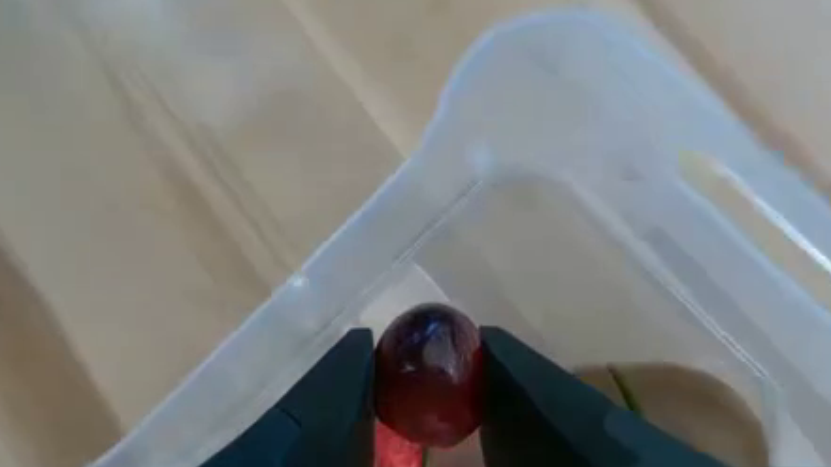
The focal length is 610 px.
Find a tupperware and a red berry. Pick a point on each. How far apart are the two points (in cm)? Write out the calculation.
Tupperware: pixel (645, 157), depth ≈ 19.0 cm
Red berry: pixel (428, 371), depth ≈ 9.8 cm
Offset in the image plane ≈ 9.0 cm
Depth offset = 19.0 − 9.8 = 9.2 cm
Distance = √(offset in the image plane² + depth offset²) = √(9.0² + 9.2²) = 12.9 cm
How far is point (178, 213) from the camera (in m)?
0.22
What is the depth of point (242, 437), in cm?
6.7
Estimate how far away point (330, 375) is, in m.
0.08
